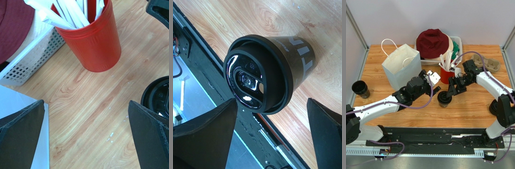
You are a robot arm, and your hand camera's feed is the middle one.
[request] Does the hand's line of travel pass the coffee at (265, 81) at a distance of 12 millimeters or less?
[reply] no
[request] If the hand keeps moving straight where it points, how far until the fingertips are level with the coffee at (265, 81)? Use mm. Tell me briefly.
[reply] 5 millimeters along the approach axis.
